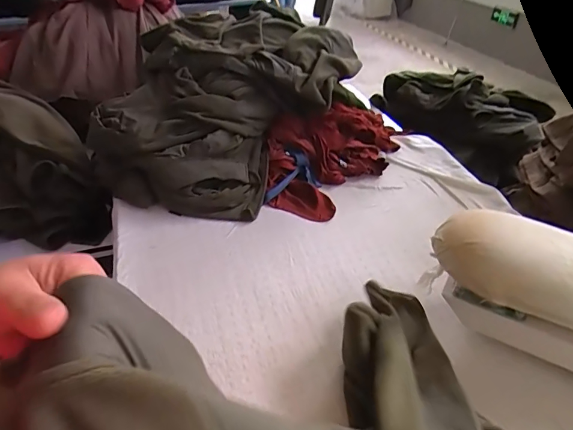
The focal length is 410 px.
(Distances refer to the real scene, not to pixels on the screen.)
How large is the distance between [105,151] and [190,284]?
437mm

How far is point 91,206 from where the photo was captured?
114.8cm

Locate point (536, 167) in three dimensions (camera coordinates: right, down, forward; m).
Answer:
(0.702, -0.132, 1.147)

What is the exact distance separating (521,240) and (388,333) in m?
0.23

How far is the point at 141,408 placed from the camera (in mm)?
213

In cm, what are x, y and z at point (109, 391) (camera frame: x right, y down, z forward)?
(-8.9, 8.9, 20.6)

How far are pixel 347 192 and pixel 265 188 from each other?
0.680 feet

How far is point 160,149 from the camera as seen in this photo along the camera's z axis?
3.039ft

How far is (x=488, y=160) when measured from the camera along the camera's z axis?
4.712ft

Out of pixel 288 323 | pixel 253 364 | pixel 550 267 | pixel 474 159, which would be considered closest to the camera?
pixel 550 267

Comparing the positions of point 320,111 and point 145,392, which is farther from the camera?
point 320,111

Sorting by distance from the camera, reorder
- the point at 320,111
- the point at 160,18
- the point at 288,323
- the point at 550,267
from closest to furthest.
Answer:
the point at 550,267 < the point at 288,323 < the point at 320,111 < the point at 160,18

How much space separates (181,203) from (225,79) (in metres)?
0.33

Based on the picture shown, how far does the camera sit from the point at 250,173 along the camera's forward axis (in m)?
1.00

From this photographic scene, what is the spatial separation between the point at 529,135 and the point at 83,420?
1.54m

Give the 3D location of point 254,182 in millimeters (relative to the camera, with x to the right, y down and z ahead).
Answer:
(-78, -79, 1006)

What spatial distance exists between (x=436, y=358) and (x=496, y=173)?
1.04 m

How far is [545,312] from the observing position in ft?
1.85

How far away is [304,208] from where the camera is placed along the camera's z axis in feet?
3.17

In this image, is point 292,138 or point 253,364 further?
point 292,138

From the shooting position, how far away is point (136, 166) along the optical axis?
97.9 cm

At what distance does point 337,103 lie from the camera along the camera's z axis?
1154 millimetres

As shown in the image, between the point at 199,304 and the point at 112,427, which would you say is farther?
the point at 199,304
